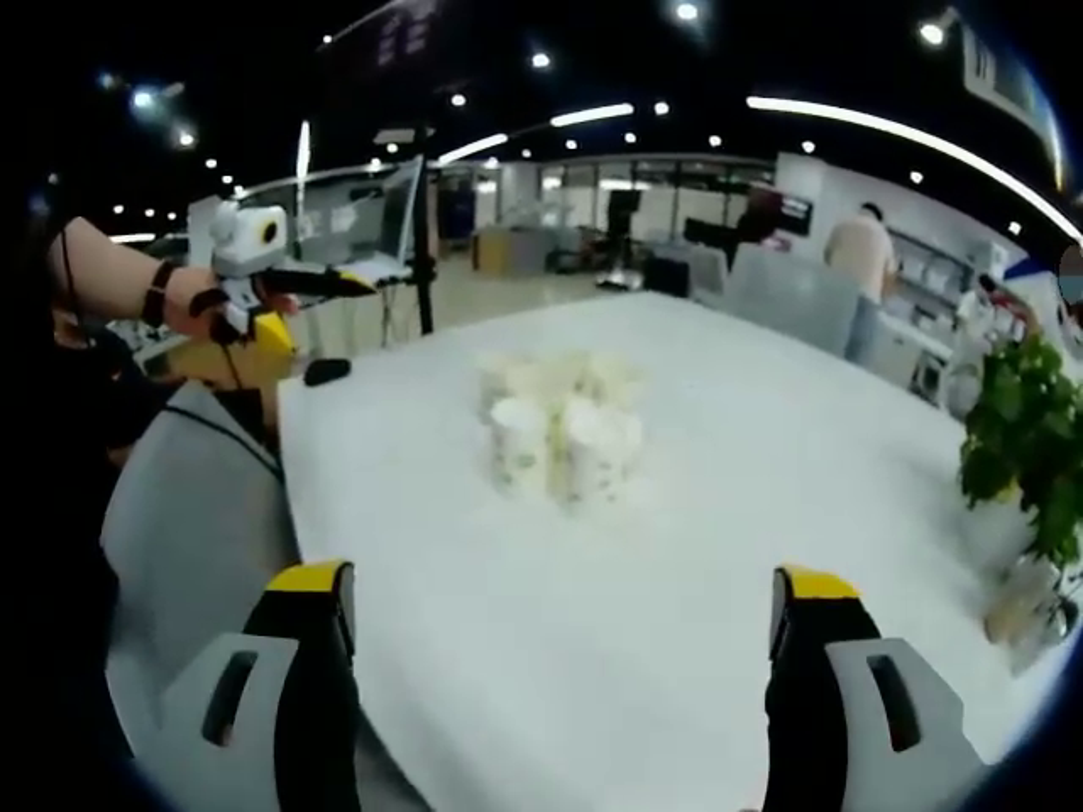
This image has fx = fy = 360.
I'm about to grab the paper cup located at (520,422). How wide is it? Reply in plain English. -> roughly 5.1 centimeters
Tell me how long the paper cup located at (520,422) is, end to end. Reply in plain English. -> Maybe 9.0 centimeters.
